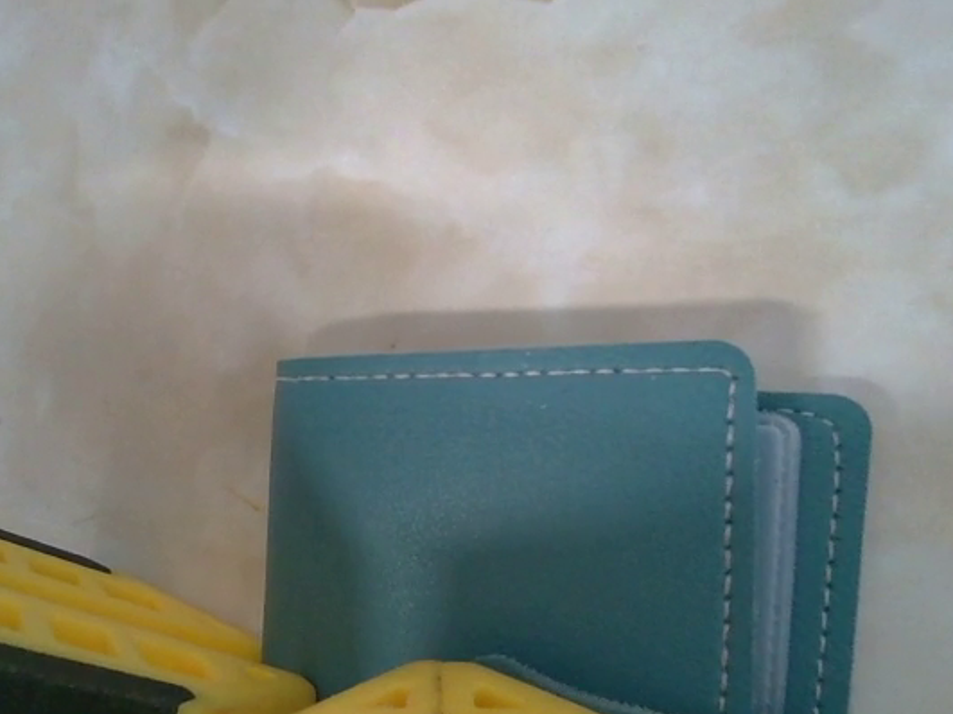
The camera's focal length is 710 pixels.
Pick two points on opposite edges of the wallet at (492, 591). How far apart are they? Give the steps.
Real size ≈ 8.2 cm
Endpoints: (267, 586), (855, 600)
Apparent size = √((855 − 267)² + (600 − 586)²) = 588 px
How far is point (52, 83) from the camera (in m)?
0.142
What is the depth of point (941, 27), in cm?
9.3
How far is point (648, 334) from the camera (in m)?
0.103
